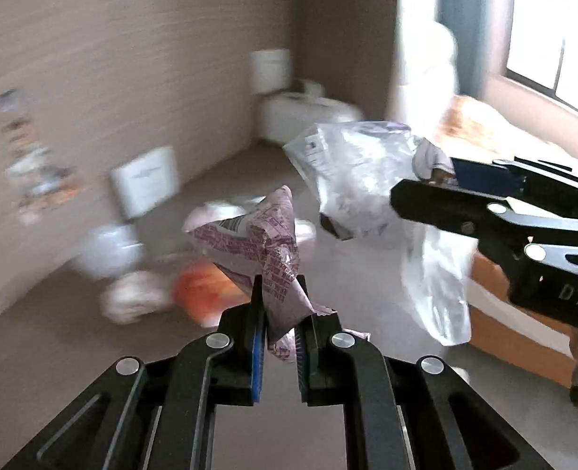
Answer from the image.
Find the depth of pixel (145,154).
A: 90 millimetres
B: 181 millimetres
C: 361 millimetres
C

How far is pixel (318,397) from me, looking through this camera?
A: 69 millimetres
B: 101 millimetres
A

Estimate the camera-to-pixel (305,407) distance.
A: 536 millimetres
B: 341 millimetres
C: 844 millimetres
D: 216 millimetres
D

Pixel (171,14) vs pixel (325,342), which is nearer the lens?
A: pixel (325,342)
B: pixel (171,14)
A

